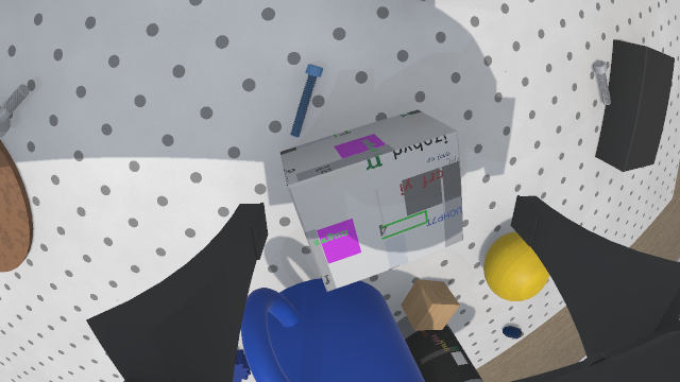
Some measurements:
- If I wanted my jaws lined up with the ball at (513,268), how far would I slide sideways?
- 7.6 cm to the right
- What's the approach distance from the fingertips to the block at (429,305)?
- about 3.5 cm
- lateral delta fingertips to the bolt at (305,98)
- 3.2 cm to the left
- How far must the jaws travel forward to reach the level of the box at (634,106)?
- about 5.4 cm
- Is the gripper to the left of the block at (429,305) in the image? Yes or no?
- yes
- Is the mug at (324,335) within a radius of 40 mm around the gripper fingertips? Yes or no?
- no
